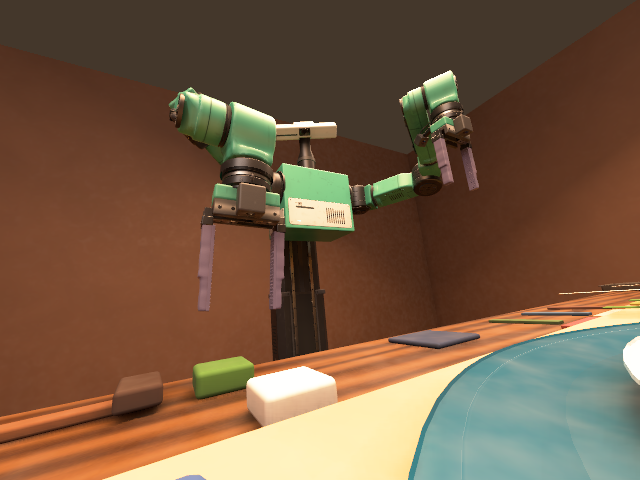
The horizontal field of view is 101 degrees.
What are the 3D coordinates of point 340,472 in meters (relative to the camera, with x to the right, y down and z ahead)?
(0.007, 0.081, 0.091)

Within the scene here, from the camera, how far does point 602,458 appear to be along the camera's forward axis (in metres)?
0.074

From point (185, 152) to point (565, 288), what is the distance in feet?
10.919

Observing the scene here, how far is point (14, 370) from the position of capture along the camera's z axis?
144.8 cm

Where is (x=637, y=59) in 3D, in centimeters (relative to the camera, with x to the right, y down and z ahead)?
(223.7, -127.2, 184.3)

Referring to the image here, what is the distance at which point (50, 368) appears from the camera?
1516 millimetres

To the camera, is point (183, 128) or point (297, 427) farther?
point (183, 128)

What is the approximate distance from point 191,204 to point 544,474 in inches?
92.11

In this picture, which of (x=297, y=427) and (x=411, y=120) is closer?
(x=297, y=427)

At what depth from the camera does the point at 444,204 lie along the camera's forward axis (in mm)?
3123

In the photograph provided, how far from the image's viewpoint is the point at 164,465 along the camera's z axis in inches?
4.16

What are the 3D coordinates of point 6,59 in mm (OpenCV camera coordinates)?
(-2104, -1211, 1755)

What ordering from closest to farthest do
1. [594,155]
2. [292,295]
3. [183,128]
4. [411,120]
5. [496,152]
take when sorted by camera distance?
[183,128]
[411,120]
[292,295]
[594,155]
[496,152]

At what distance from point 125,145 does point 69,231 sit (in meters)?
0.732

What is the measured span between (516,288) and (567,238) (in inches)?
23.13

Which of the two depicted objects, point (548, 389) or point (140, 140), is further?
point (140, 140)

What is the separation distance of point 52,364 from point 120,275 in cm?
58.3

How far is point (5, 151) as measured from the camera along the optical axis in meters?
1.644

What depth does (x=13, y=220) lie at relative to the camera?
5.208 ft

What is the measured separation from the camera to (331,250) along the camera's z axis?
2.655m

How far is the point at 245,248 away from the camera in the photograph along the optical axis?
87.95 inches

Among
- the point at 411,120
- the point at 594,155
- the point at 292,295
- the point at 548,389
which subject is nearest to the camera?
the point at 548,389

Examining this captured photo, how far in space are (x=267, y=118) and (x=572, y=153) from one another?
2.820m
